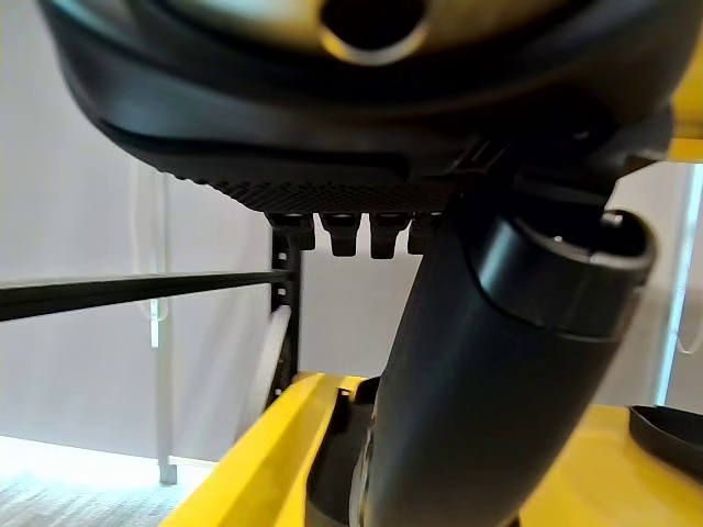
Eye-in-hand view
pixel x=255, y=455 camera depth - 10.8 inches
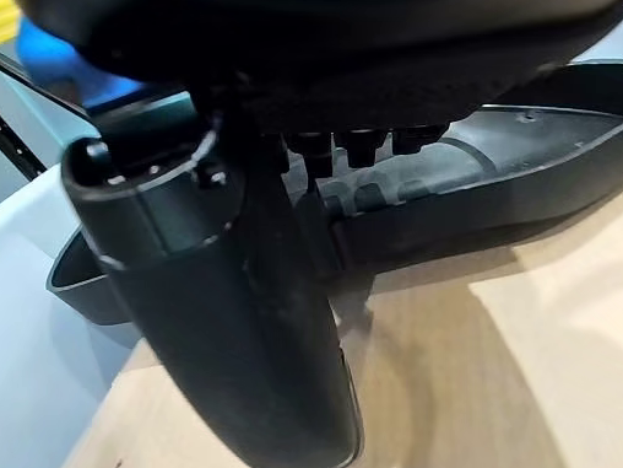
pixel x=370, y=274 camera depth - 6.7 inches
